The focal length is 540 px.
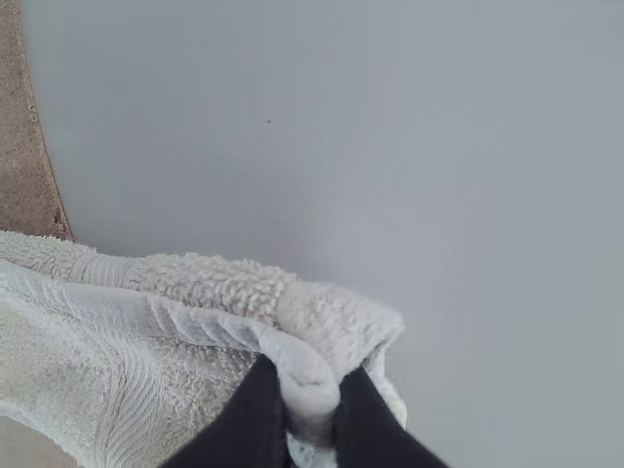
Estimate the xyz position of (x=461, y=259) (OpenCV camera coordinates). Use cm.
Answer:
(3.1, 0.3, 11.4)

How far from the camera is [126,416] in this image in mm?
125

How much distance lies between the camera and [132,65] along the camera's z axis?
13.8 cm

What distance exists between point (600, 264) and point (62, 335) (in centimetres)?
13.6

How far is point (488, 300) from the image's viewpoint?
0.115 metres

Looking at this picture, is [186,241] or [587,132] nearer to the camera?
[587,132]

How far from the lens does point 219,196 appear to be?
13.6 centimetres

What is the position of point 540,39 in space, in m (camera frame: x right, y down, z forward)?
(0.045, -0.042, 0.093)

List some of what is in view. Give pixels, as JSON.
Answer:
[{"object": "towel", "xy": [186, 313]}]

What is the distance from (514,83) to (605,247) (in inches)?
1.56

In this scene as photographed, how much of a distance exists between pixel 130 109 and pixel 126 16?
1.16 inches

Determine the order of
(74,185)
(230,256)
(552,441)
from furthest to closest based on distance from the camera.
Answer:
(74,185) → (230,256) → (552,441)

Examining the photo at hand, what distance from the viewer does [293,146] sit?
12.4 cm

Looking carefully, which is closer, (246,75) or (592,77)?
(592,77)

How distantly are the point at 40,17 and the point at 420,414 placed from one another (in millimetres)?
180

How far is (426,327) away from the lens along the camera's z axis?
0.122m

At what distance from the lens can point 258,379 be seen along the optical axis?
0.080 meters

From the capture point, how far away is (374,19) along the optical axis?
10.7 centimetres
